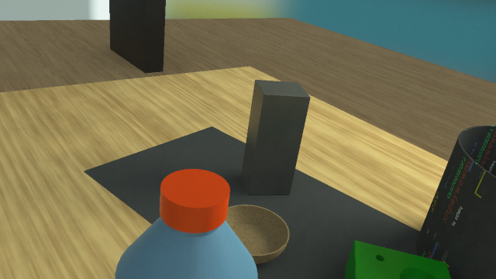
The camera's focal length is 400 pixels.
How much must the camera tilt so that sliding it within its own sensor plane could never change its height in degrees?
approx. 64 deg

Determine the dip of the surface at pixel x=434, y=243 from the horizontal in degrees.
approx. 90 deg

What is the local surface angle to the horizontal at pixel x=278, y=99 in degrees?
approx. 89 deg

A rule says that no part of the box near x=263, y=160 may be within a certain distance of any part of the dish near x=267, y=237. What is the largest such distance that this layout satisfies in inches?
approx. 1.8 inches

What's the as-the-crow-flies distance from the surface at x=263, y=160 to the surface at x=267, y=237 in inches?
approx. 3.4 inches

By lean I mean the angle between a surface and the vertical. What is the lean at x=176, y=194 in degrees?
approx. 90 deg

